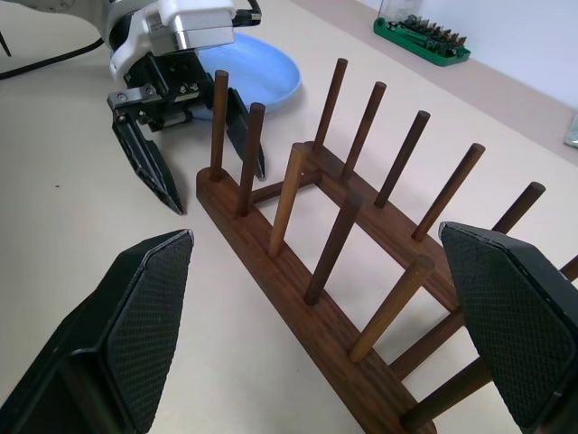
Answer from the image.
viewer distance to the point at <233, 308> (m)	0.204
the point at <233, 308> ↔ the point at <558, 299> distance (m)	0.166
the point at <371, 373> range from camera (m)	0.175
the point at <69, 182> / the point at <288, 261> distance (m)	0.165
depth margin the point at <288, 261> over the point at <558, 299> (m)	0.151
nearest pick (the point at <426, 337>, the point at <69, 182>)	point at <426, 337>
